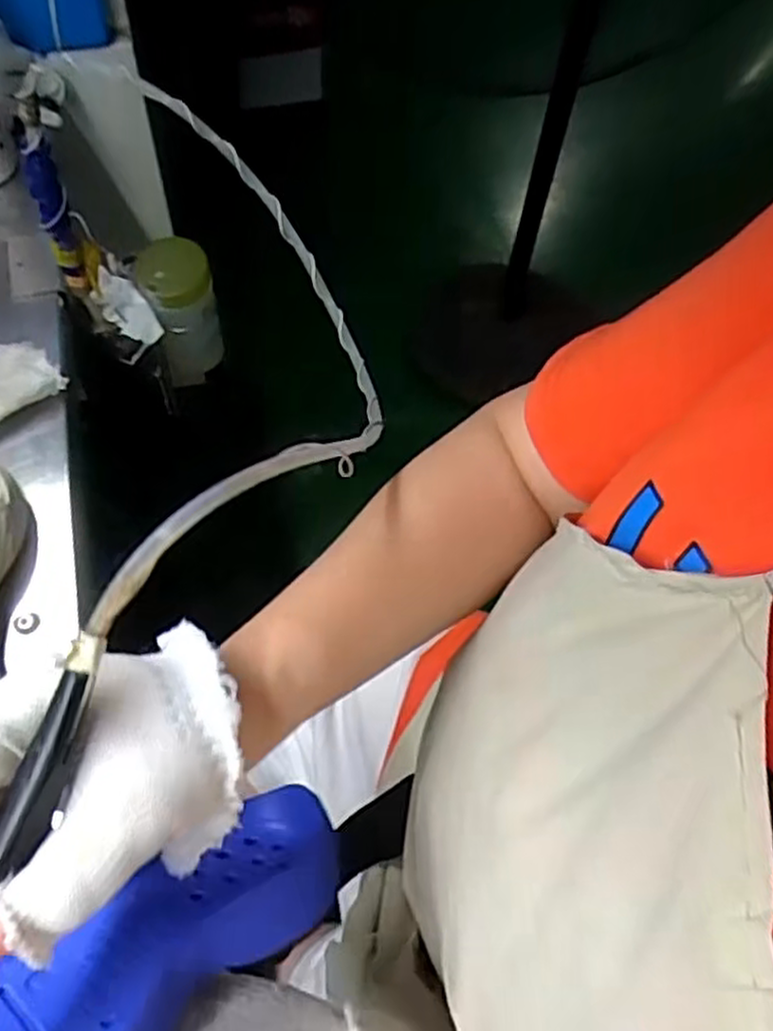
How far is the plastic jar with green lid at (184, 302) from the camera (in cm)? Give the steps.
Edges: (154, 240), (205, 380)
True span ~ 16.7 cm
Span in the image = sqrt((205 - 154)**2 + (380 - 240)**2) = 149 px
Focal length ~ 750 px
Depth = focal length * true span / span in the image = 750 * 16.7 / 149 = 84.1 cm
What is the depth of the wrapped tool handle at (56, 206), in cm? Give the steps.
Edges: (25, 127), (90, 293)
True span ~ 15.7 cm
Span in the image = sqrt((90 - 25)**2 + (293 - 127)**2) = 178 px
Depth = focal length * true span / span in the image = 750 * 15.7 / 178 = 66.2 cm
